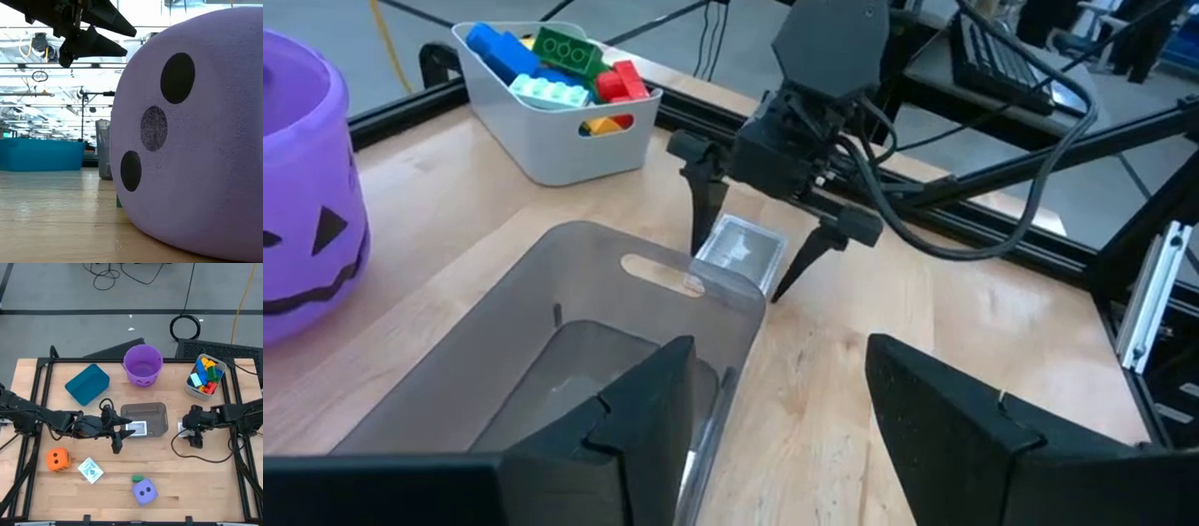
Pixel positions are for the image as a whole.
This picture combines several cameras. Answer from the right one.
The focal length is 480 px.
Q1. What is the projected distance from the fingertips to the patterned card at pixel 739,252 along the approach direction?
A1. 300 millimetres forward.

